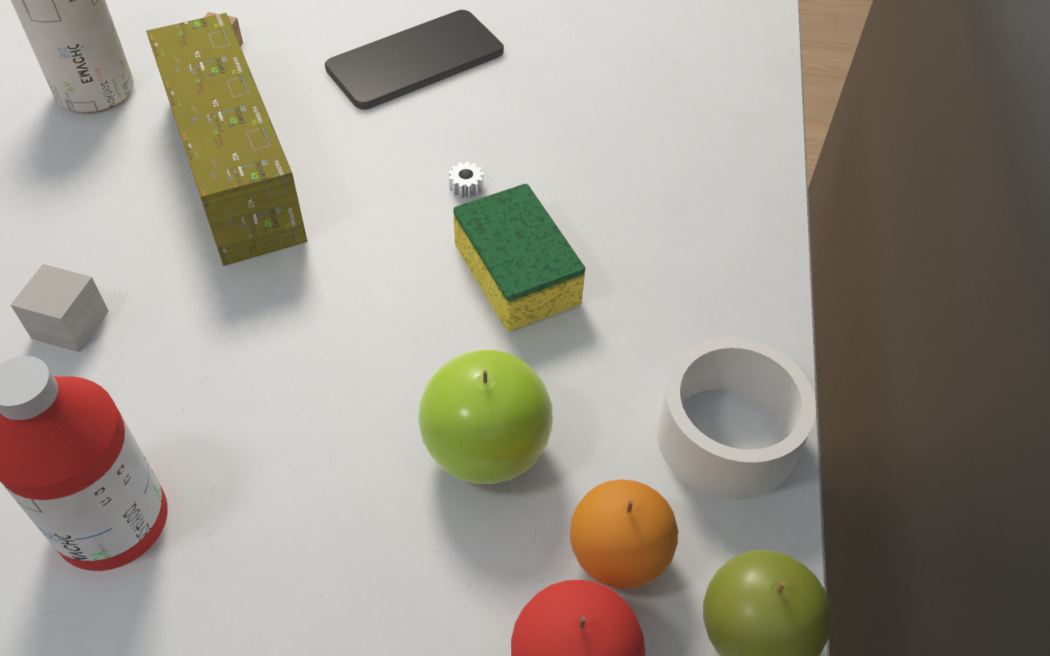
In camera coordinates, the box @ (228,138) has a depth of 0.724 meters.
The distance between the camera and the sponge @ (518,257) comes out to 0.705 meters.
From the lens, the phone @ (413,58) is about 0.885 meters away.
The distance between the camera and the spot at pixel (165,68) comes out to 0.770 meters.
In this image, the depth of the spot at pixel (867,25) is roughly 1.110 meters.
A string stretched from the spot at pixel (867,25) to the box @ (228,138) would measure 0.733 meters.
The bottle @ (76,466) is at a depth of 0.521 meters.
Measured from the camera, the spot at pixel (535,316) sits behind the spot at pixel (101,461) by 0.183 meters.
